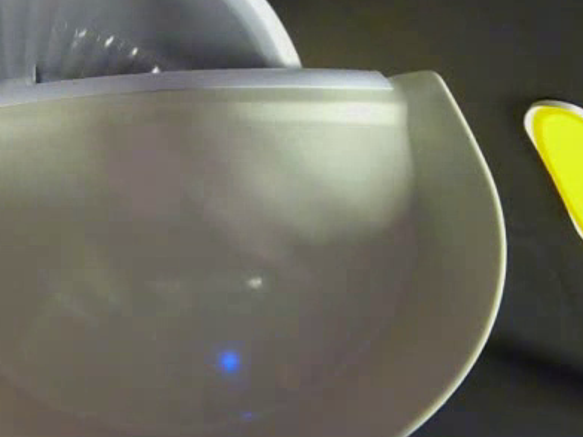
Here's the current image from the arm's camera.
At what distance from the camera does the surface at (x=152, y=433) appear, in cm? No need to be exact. 13 centimetres
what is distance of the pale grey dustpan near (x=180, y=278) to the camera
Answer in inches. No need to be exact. 6 inches
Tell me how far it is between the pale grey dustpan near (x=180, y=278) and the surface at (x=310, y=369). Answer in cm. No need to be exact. 5 centimetres
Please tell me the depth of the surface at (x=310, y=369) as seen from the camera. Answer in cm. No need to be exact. 14 centimetres
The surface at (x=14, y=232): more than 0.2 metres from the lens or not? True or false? false
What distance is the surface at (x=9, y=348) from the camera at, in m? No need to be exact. 0.13 metres
